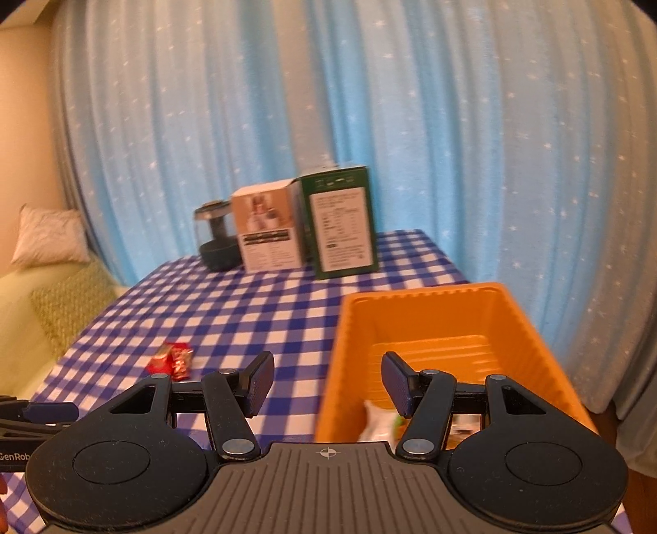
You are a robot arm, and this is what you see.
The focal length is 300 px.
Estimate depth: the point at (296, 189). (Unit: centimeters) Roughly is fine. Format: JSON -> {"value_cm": 65}
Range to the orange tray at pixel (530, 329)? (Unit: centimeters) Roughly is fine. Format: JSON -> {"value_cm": 27}
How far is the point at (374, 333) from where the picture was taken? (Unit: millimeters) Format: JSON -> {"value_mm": 393}
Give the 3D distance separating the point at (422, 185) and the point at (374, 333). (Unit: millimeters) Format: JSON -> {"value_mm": 526}
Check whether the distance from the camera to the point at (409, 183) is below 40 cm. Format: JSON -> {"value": false}
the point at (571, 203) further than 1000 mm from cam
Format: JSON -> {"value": false}
